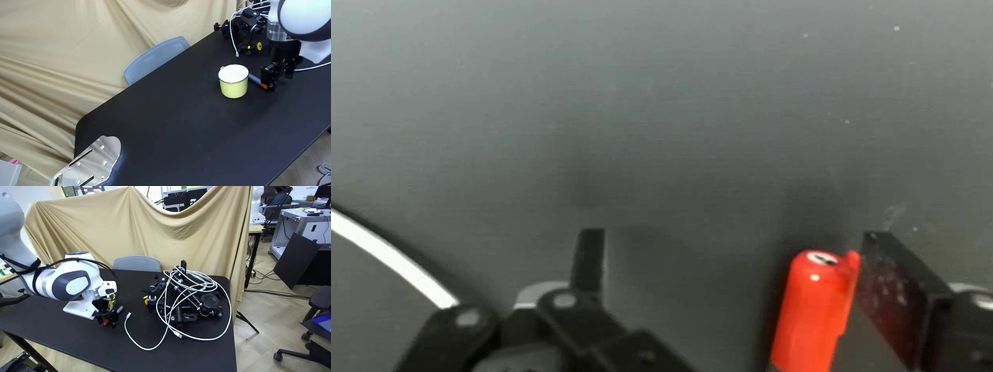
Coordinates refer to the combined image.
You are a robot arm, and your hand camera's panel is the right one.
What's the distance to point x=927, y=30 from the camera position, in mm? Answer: 164 mm
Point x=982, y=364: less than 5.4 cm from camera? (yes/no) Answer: No
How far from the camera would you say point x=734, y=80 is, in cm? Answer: 16.4 cm
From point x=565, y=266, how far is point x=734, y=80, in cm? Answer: 7.5 cm
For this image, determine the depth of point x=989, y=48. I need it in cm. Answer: 16.7 cm
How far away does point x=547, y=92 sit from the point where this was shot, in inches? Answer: 6.4 in
